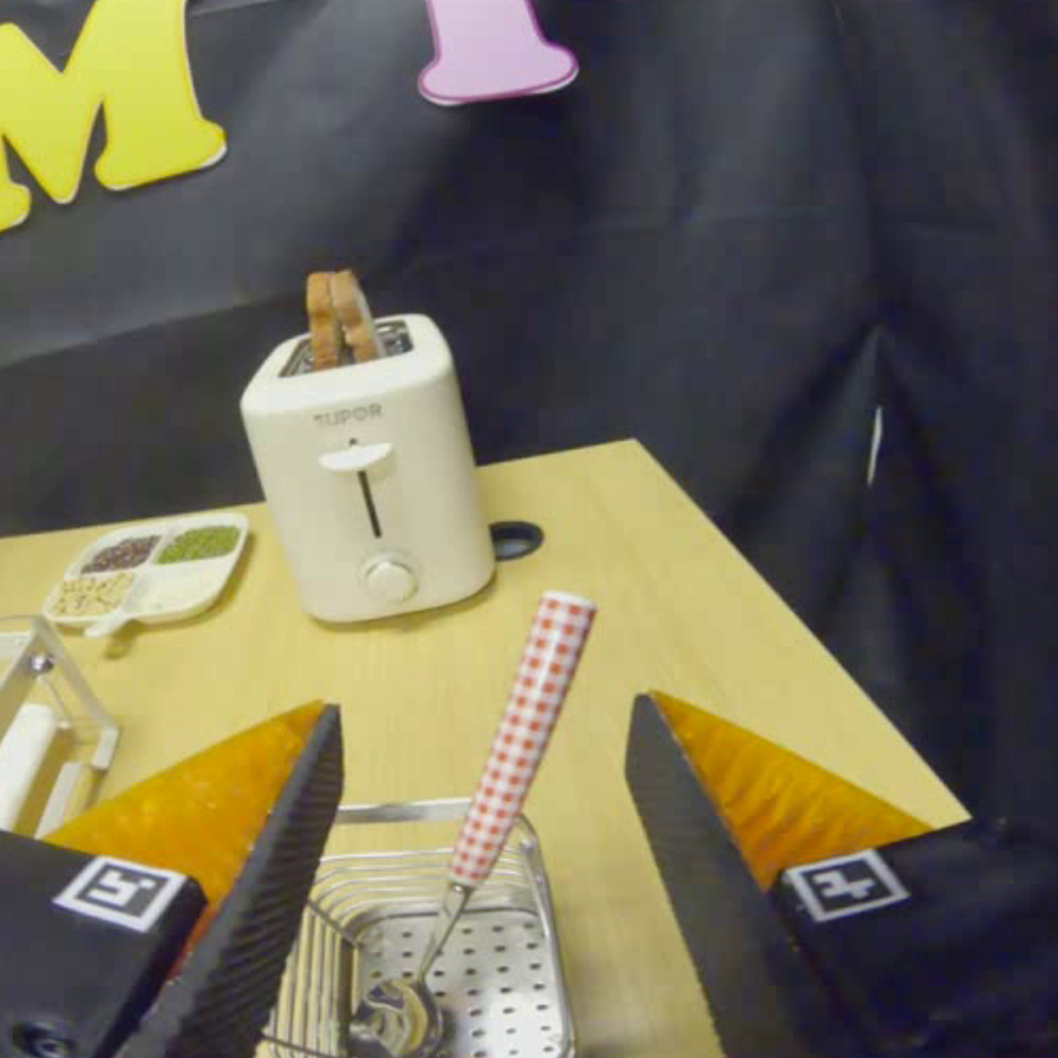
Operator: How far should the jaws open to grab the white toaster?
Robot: My estimate is 0.120 meters.
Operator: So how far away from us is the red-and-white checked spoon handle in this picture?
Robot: 0.127 meters.
